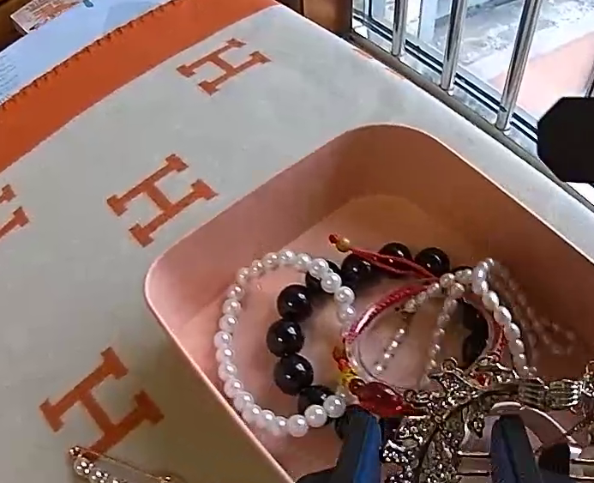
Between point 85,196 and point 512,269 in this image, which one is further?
point 85,196

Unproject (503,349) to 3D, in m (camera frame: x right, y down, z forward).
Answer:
(0.074, 0.039, 0.177)

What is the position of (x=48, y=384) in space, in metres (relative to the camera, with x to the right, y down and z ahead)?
(-0.118, 0.060, 0.219)

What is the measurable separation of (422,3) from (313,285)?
0.706m

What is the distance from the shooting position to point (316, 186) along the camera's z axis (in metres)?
0.227

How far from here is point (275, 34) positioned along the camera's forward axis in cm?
34.2

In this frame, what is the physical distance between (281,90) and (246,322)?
0.151 meters

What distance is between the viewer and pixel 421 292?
0.201m

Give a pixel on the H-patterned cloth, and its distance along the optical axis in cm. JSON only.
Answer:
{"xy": [27, 318], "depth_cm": 24.1}

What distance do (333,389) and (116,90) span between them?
25.1 centimetres

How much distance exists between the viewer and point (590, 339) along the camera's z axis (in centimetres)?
18.5

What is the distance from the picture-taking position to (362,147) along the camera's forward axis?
22.4cm

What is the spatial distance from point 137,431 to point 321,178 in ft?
0.430

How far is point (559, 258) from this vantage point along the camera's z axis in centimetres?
17.9

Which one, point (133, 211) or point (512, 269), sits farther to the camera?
point (133, 211)

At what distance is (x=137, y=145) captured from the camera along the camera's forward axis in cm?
29.6

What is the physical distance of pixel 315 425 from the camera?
6.93 inches

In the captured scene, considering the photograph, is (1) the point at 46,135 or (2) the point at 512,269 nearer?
(2) the point at 512,269
